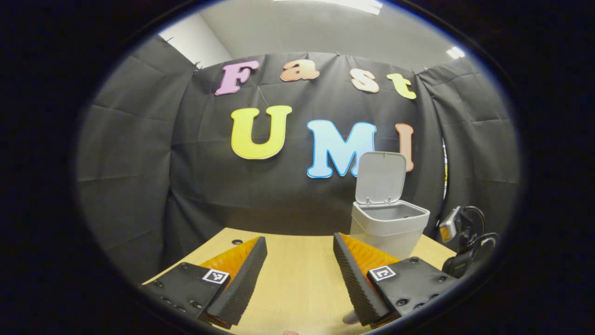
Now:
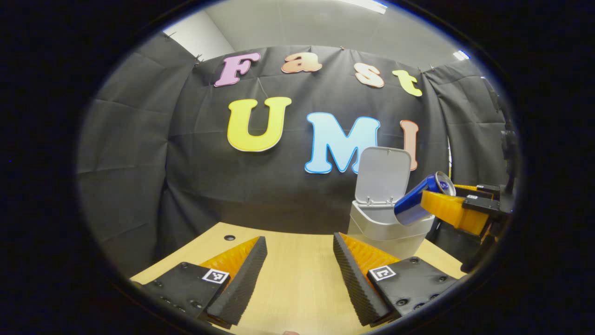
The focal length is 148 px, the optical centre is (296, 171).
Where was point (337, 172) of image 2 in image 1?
[338, 176]
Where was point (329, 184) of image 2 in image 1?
[331, 187]
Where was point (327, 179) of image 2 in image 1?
[329, 183]
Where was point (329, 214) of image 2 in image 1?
[331, 215]
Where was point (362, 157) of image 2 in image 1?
[361, 162]
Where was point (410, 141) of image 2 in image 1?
[406, 143]
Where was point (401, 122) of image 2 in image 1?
[397, 125]
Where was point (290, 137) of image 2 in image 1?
[292, 145]
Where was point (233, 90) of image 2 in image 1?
[234, 99]
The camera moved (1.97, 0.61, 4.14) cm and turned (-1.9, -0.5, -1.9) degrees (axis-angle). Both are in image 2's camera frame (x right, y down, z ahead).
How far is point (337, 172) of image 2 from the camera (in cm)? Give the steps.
Same point in image 1: (338, 176)
Lens distortion: small
With the camera's turn undone = (338, 176) rotated by (1.9, 0.5, 1.9) degrees = (339, 173)
Shift in x = 339 - 337 = 2 px, too small to triangulate
Estimated depth ~ 75.7 cm
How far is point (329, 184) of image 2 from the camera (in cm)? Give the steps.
Same point in image 1: (331, 187)
Lens distortion: small
With the camera's turn undone = (331, 187) rotated by (1.9, 0.5, 1.9) degrees = (332, 183)
Shift in x = 332 - 329 = 3 px, too small to triangulate
Estimated depth ~ 76.1 cm
